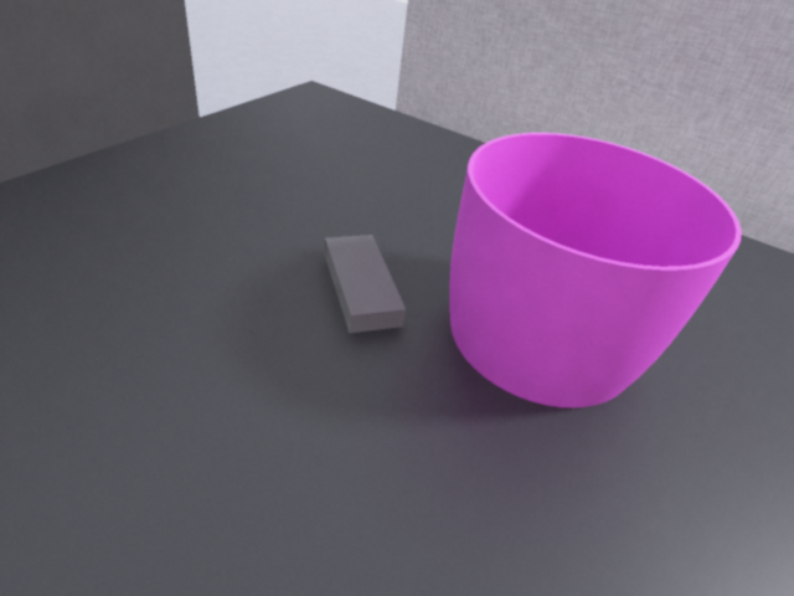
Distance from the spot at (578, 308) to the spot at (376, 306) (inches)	4.9
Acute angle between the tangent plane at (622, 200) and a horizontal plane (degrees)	88
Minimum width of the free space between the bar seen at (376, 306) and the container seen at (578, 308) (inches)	1.1
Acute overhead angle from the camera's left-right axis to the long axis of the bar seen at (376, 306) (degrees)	73
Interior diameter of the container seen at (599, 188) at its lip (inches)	5.2
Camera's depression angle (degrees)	40
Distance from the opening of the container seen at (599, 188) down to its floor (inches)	3.9
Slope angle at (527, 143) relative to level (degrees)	90
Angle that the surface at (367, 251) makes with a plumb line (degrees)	90
